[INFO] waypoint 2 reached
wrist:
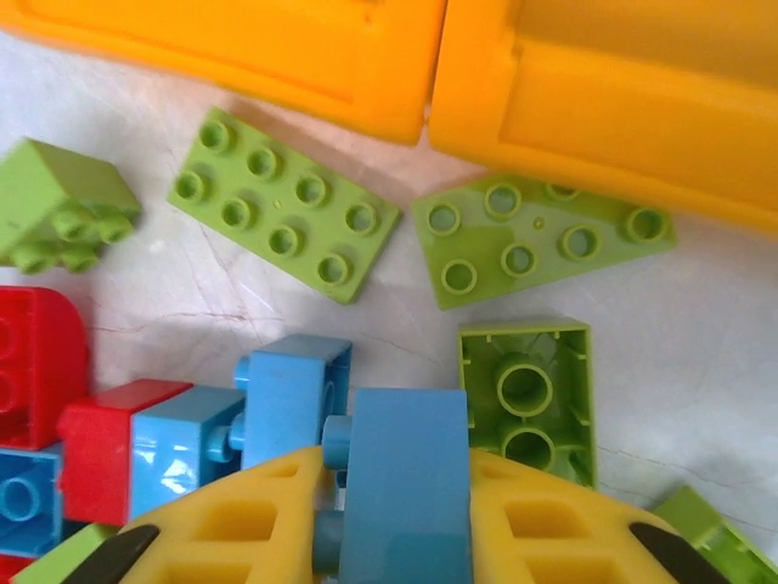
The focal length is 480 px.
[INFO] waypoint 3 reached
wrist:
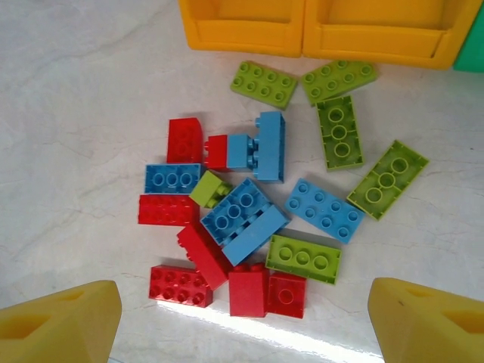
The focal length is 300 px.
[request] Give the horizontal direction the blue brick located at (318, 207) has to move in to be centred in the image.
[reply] left
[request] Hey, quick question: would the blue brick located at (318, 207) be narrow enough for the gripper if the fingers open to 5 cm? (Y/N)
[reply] Y
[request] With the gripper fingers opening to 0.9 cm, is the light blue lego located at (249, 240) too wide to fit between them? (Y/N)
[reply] Y
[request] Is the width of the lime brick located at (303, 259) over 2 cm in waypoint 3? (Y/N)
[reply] Y
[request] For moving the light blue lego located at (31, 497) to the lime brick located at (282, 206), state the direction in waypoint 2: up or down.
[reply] up
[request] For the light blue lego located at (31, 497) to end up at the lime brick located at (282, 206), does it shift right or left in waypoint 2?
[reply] right
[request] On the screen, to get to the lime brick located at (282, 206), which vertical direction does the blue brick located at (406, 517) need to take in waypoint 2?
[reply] up
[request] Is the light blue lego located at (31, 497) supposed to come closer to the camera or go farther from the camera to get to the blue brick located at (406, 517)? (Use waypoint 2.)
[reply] closer
